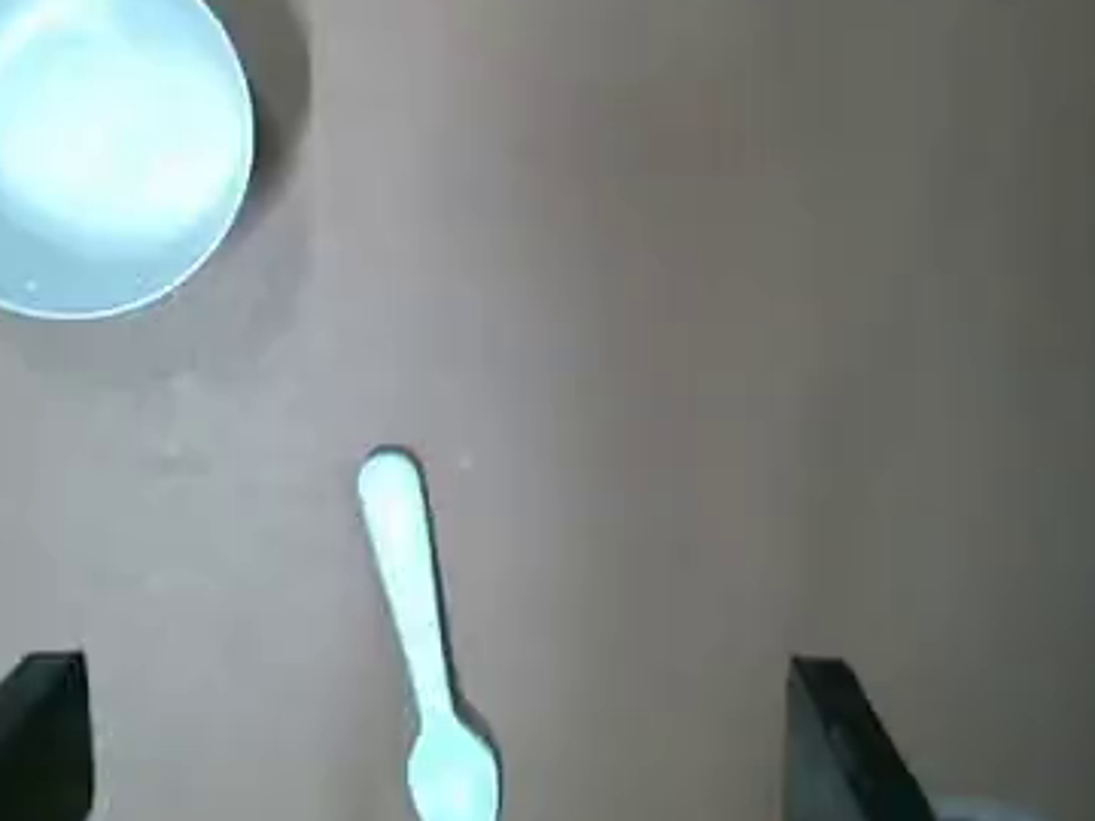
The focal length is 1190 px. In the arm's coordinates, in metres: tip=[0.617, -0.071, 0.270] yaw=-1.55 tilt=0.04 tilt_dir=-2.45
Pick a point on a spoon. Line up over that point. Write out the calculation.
Spoon: pixel (421, 655)
Where the gripper would land: (475, 313)
Gap right in the picture ≈ -0.022 m
Gap up in the picture ≈ -0.127 m
Picture right, in the arm's axes = (cos(yaw), sin(yaw)) = (cos(-1.55), sin(-1.55)) = (0.021, -1.000)
Picture up, in the arm's axes = (-sin(yaw), cos(yaw)) = (1.000, 0.021)
Move = gap right × picture right + gap up × picture up = -0.022 × (0.021, -1.000) + (-0.127) × (1.000, 0.021) = (-0.127, 0.019) m
Goal = tip + move = (0.617, -0.071) + (-0.127, 0.019) = (0.490, -0.052) m
Distance to move = √((-0.127)² + 0.019²) = 0.128 m
Already lined up (within 0.02 m)? 0.128 ≥ 0.02, so no
